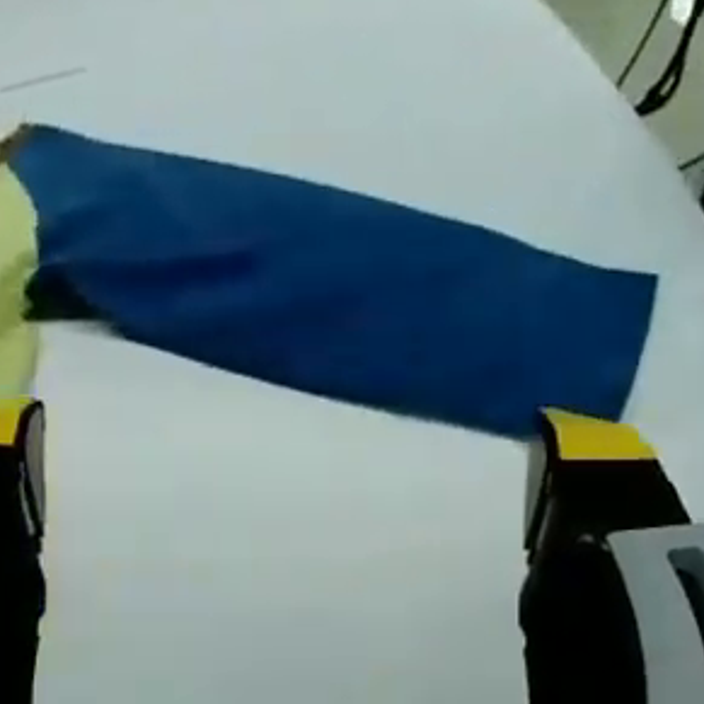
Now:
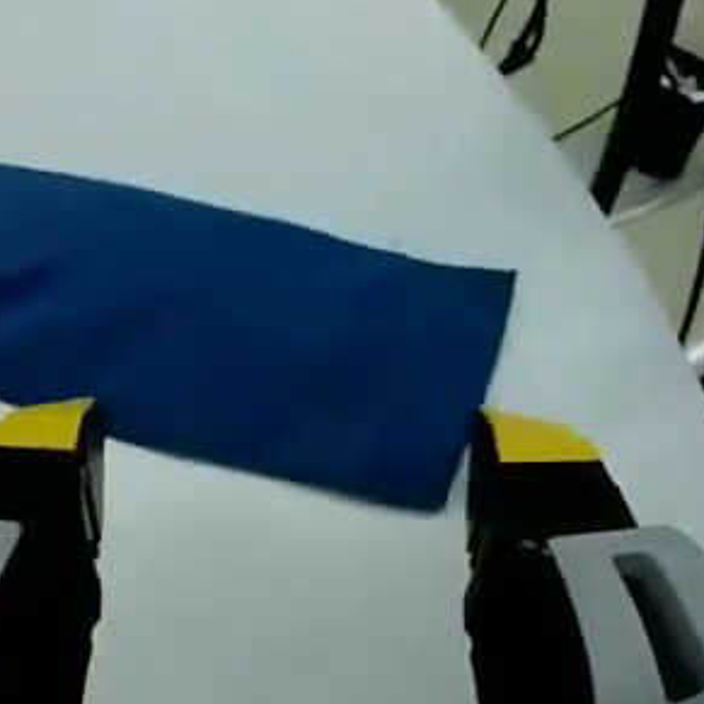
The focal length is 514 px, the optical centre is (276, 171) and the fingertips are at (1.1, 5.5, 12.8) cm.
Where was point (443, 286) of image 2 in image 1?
[603, 284]
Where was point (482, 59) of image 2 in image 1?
[619, 98]
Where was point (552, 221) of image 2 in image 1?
[680, 240]
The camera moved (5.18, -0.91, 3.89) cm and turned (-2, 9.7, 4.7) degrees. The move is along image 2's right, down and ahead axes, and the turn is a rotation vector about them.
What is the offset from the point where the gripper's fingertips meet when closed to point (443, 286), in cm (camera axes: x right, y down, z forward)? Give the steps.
Same point in image 1: (603, 284)
Lens distortion: too large to triangulate
Depth ≈ 17.3 cm
Right of the camera ≈ 5.9 cm
Down from the camera ≈ 4.1 cm
Offset = (right, down, depth) − fingertips = (5.9, 4.1, 17.3) − (1.1, 5.5, 12.8) = (4.8, -1.4, 4.5) cm
Between the fingers? no
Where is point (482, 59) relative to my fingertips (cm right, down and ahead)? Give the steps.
Same point in image 1: (619, 98)
Lens distortion: too large to triangulate
Depth ≈ 27.1 cm
Right of the camera ≈ 11.7 cm
Down from the camera ≈ -6.4 cm
Offset = (right, down, depth) − fingertips = (11.7, -6.4, 27.1) − (1.1, 5.5, 12.8) = (10.6, -11.9, 14.3) cm
Between the fingers? no
